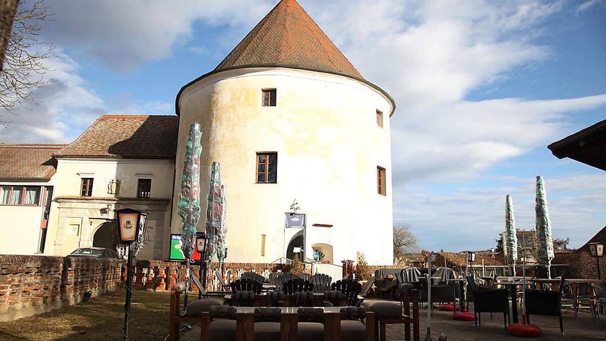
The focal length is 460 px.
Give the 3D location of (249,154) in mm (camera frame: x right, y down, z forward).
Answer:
(-2525, -766, 21828)

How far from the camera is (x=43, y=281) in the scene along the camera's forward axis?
8.76m

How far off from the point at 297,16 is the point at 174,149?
10.9m

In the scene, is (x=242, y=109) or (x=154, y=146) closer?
(x=242, y=109)

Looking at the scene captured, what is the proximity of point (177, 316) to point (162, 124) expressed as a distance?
85.5ft

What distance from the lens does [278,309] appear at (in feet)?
16.7

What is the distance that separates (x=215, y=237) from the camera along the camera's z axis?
43.6 ft

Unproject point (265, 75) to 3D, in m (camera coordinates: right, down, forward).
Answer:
(-1.85, -4.66, 22.59)

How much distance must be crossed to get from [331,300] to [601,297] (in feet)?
20.1

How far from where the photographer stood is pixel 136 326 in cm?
792

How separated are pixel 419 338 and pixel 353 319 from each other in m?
1.14

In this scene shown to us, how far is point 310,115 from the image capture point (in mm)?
22328

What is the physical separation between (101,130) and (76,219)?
255 inches

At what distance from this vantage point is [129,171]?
90.1 ft

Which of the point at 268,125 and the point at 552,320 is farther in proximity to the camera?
the point at 268,125

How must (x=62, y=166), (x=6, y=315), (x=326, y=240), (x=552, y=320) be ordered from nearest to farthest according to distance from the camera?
(x=6, y=315)
(x=552, y=320)
(x=326, y=240)
(x=62, y=166)

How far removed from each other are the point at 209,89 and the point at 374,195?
10011 mm

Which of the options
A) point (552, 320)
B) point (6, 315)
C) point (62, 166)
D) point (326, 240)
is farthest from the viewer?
point (62, 166)

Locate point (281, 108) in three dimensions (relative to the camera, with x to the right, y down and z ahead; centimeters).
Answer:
(-106, -296, 2216)

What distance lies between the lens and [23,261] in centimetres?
793

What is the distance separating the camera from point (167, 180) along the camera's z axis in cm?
2719

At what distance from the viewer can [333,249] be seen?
69.7ft

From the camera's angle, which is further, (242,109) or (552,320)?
(242,109)
